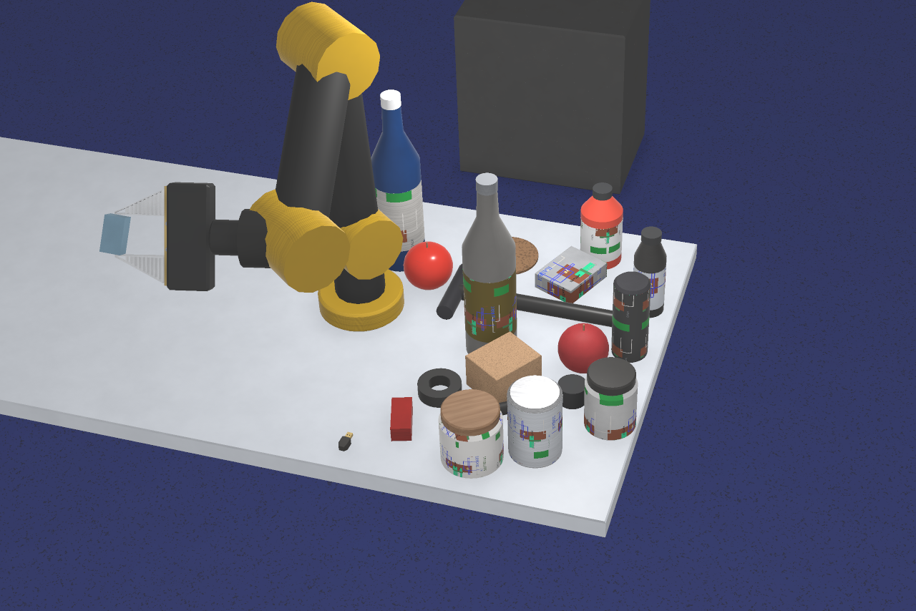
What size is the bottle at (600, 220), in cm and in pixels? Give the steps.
Physical size ≈ 12.2 cm
Edge pixels: (600, 259), (602, 182)
Size in pixels = sqrt((602 - 600)^2 + (259 - 182)^2) = 77 px
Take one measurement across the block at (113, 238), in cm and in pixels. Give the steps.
Physical size ≈ 5.1 cm
Edge pixels: (112, 253), (117, 215)
Size in pixels = sqrt((117 - 112)^2 + (253 - 215)^2) = 38 px
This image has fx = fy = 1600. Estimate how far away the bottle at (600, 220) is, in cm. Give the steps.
Depth = focal length * physical size / size in pixels = 1600 * 12.2 / 77 = 253.5 cm
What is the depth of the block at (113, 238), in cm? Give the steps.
Depth = focal length * physical size / size in pixels = 1600 * 5.1 / 38 = 214.7 cm
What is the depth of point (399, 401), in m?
2.249
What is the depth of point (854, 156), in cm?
411.5
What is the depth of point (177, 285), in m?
2.097
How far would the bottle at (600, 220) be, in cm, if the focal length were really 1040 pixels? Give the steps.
Depth = focal length * physical size / size in pixels = 1040 * 12.2 / 77 = 164.8 cm
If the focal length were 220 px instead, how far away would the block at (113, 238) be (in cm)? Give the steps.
Depth = focal length * physical size / size in pixels = 220 * 5.1 / 38 = 29.5 cm
